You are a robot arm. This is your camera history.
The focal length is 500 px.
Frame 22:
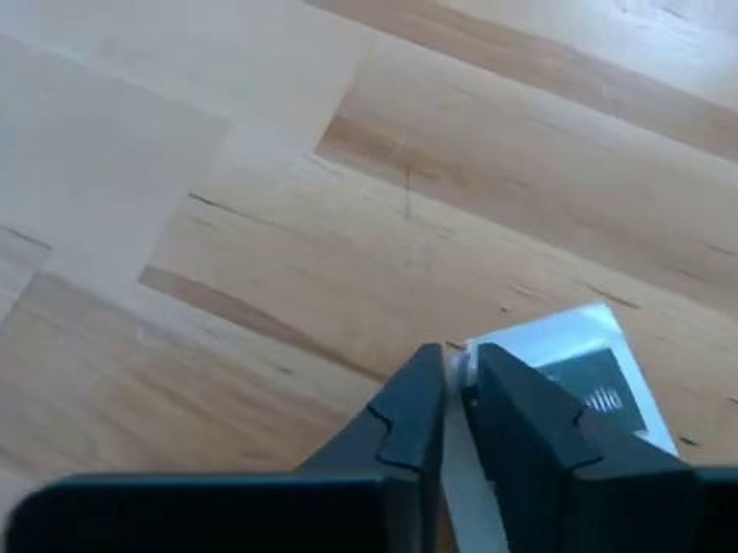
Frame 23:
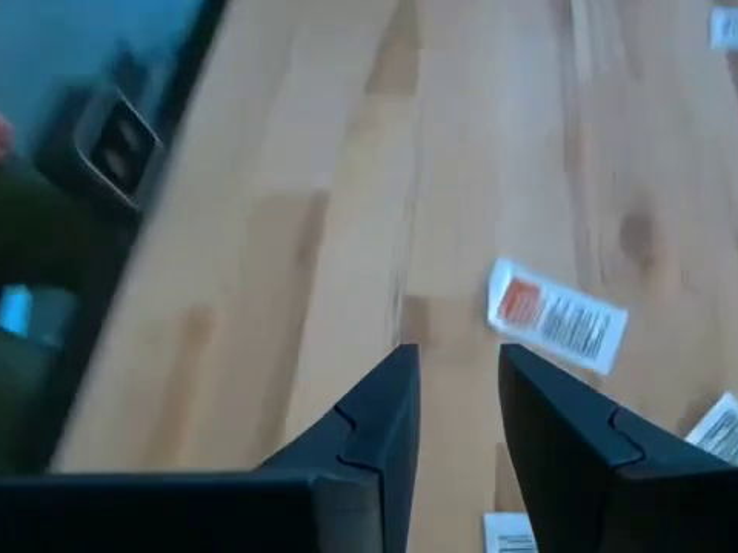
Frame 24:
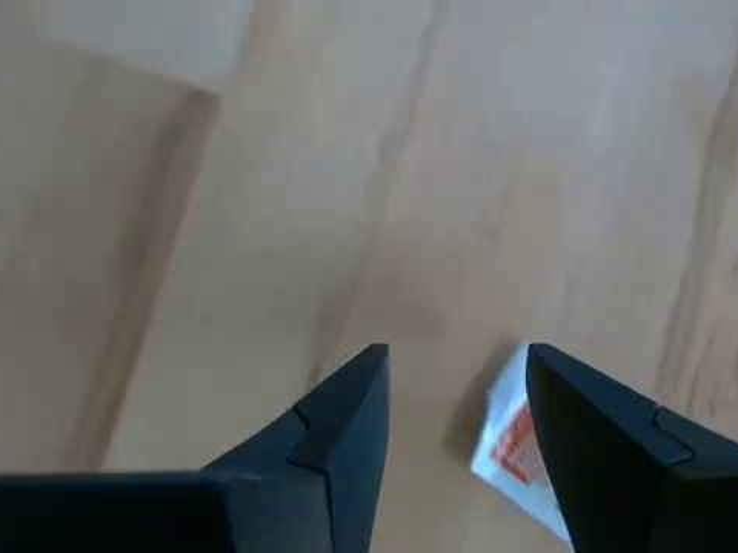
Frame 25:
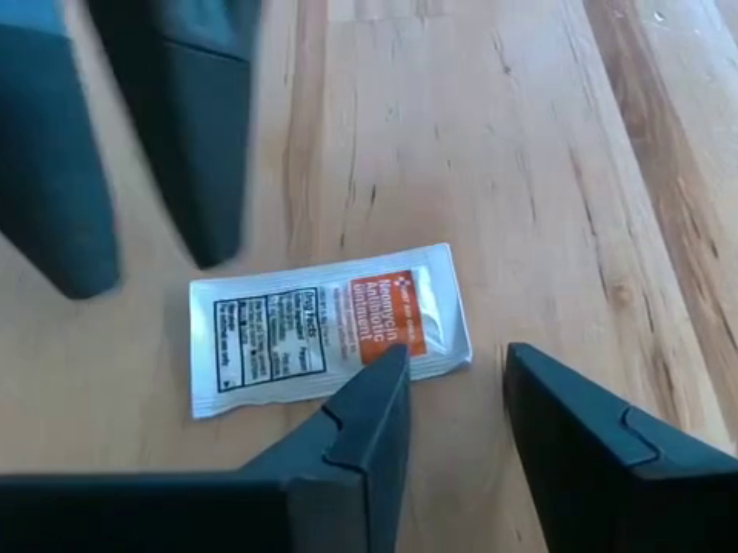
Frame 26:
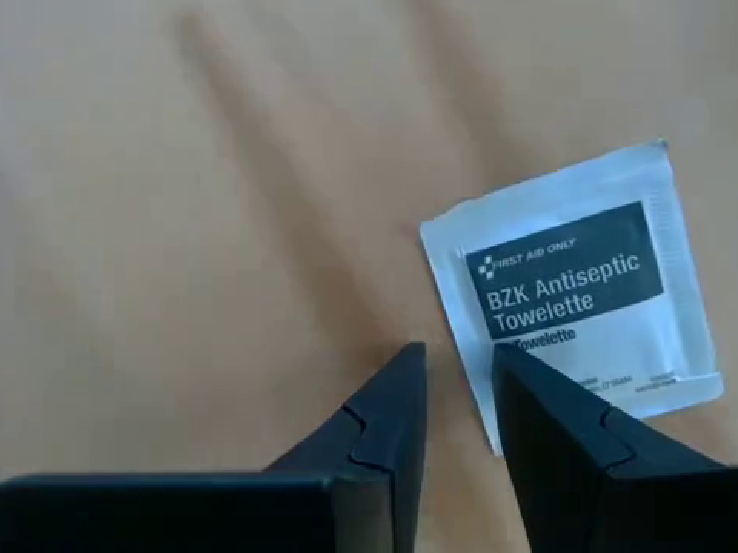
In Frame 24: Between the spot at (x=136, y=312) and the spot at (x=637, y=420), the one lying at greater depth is the spot at (x=136, y=312).
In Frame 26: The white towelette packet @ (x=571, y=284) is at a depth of 0.09 m.
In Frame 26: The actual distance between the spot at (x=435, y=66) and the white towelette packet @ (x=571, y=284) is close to 0.05 m.
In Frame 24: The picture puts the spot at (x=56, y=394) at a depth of 0.13 m.
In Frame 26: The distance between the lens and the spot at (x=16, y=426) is 0.10 m.
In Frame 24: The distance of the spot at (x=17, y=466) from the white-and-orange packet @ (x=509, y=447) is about 0.12 m.
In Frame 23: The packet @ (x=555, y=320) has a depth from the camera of 0.22 m.
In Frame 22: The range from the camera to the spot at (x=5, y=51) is 0.14 m.
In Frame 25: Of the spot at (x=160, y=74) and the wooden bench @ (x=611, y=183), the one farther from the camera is the wooden bench @ (x=611, y=183).
